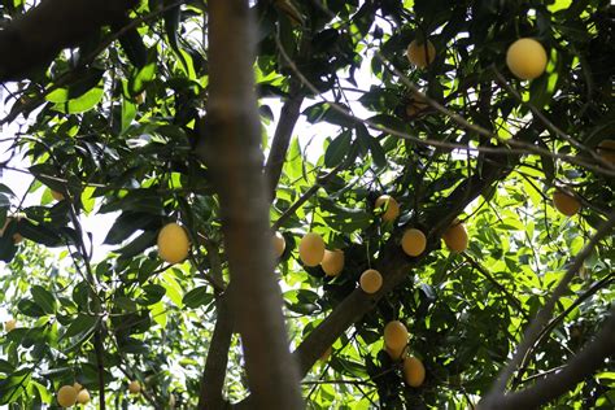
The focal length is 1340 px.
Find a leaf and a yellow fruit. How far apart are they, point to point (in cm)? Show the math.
Leaf: at (337, 149), depth: about 214.6 cm
Yellow fruit: at (526, 59), depth: about 185.6 cm
Gap across the image: about 27.7 cm
Depth gap = 214.6 - 185.6 = 29.0 cm
Straight-line distance = sqrt(gap across the image^2 + depth gap^2) = sqrt(27.7^2 + 29.0^2) = 40.1 cm
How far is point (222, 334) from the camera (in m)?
2.183
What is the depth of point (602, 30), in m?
2.181
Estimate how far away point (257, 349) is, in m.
1.078
